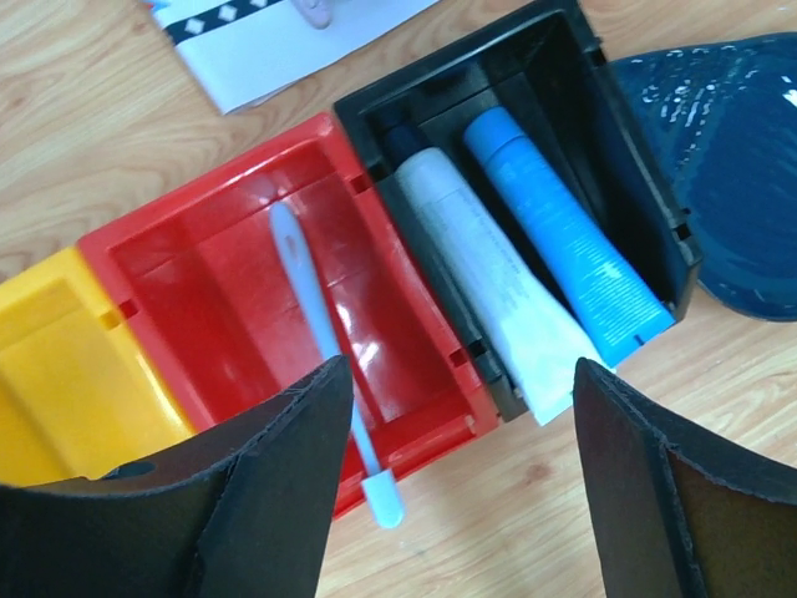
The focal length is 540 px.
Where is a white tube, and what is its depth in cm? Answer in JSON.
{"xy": [536, 335], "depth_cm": 27.7}
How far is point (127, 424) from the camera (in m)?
0.30
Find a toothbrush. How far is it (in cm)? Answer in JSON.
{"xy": [377, 485], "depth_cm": 26.0}
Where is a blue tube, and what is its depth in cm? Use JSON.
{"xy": [623, 317], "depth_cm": 28.2}
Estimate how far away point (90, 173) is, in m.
0.29
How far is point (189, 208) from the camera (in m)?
0.23
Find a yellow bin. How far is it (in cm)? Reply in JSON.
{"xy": [51, 405], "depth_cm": 29.7}
